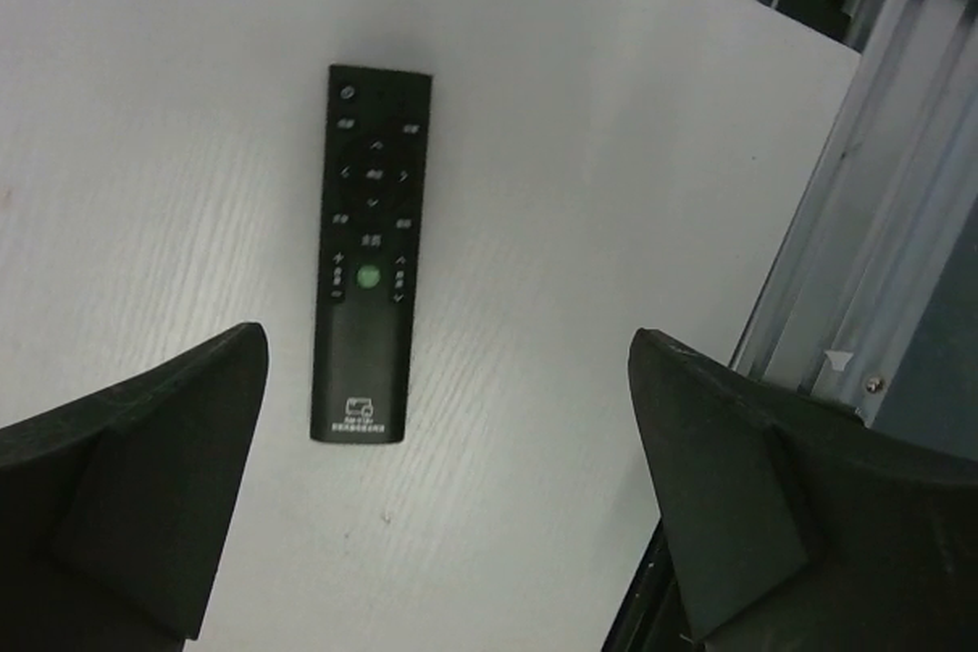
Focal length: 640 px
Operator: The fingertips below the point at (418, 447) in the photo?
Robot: no
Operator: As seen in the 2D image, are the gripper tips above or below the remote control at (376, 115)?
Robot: below
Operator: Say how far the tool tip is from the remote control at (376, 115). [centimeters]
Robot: 12
